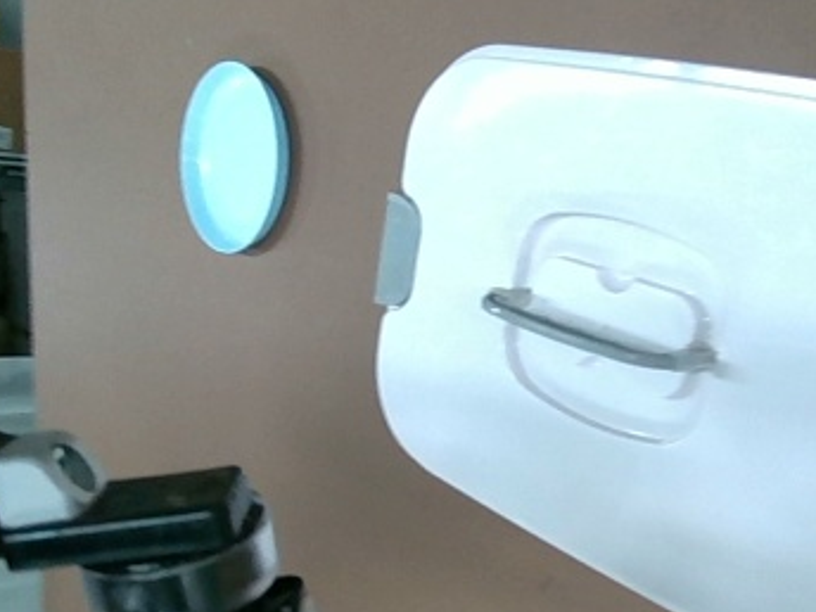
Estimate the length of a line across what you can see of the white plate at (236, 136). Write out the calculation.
Actual size ≈ 18.5 cm
Edge pixels: (236, 62), (236, 252)
Apparent size = 252 - 62 = 190 px
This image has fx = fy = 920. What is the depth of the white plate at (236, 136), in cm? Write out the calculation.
Distance = focal length · actual size / apparent size = 920 · 18.5 / 190 = 89.6 cm
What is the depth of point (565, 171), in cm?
44.0
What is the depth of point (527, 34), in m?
0.653
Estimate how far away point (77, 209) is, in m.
1.216
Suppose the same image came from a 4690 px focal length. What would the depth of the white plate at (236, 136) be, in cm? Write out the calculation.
Distance = focal length · actual size / apparent size = 4690 · 18.5 / 190 = 456.7 cm
